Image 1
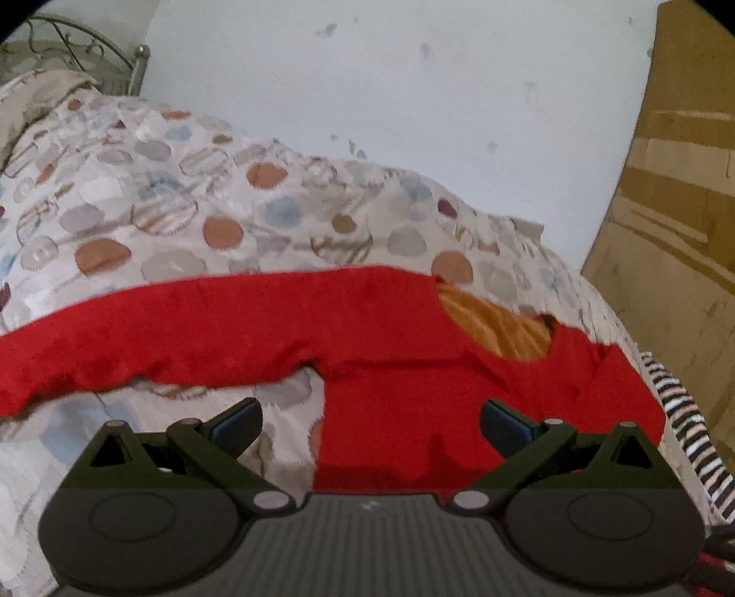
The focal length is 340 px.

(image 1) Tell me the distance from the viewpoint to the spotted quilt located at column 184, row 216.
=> 345 millimeters.
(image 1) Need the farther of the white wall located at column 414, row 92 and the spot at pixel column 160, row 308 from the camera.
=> The white wall located at column 414, row 92.
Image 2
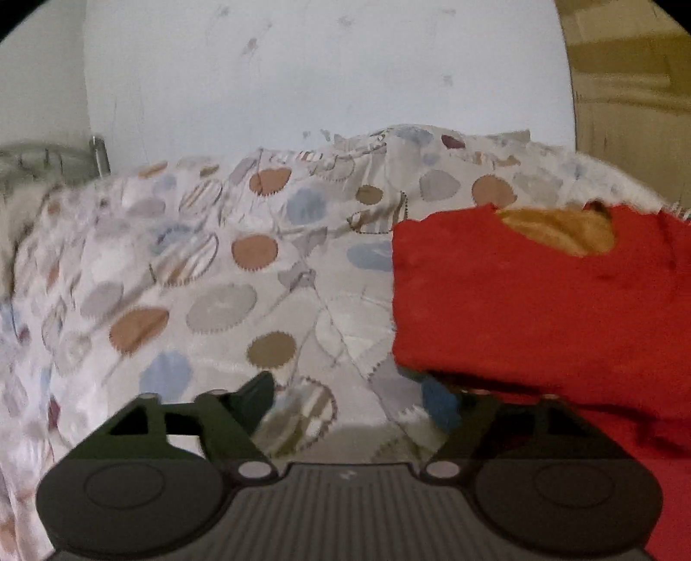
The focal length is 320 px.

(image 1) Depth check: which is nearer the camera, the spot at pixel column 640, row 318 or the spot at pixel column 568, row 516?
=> The spot at pixel column 568, row 516.
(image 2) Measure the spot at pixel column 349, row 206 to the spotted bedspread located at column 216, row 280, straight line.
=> 186 millimeters.
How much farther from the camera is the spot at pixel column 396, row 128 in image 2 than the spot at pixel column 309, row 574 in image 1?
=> 467 millimeters.
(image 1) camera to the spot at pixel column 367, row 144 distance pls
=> 1210 millimeters.
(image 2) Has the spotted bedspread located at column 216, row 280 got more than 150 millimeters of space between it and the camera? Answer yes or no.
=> Yes.
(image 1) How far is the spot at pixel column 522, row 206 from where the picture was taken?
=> 1253 millimeters.
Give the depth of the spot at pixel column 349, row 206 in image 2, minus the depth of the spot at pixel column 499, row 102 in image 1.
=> -684 millimeters.
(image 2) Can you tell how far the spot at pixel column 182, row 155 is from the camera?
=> 1210 millimeters.
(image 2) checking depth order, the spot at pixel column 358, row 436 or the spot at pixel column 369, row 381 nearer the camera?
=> The spot at pixel column 358, row 436.
